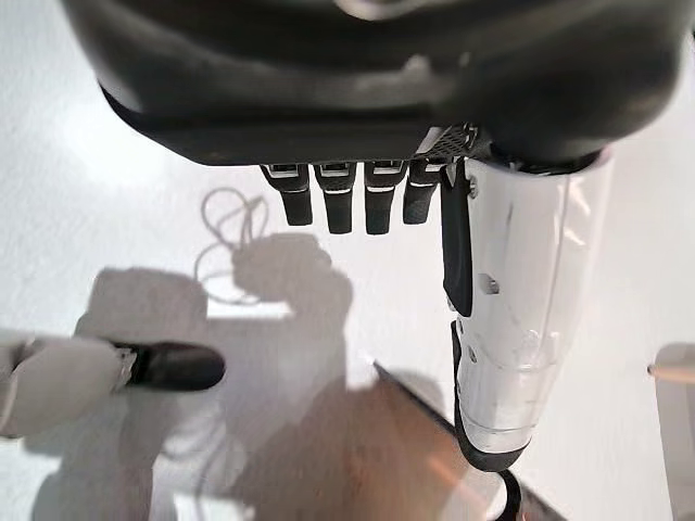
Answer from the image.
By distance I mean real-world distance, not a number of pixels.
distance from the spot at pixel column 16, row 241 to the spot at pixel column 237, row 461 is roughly 44.8 cm
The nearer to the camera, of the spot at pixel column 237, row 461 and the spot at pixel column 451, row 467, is the spot at pixel column 237, row 461.
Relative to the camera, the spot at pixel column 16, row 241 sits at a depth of 49.1 cm.
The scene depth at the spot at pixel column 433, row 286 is 68.7 cm.
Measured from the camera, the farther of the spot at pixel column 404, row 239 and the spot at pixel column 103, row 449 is the spot at pixel column 404, row 239.
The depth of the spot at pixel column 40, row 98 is 53.0 cm.
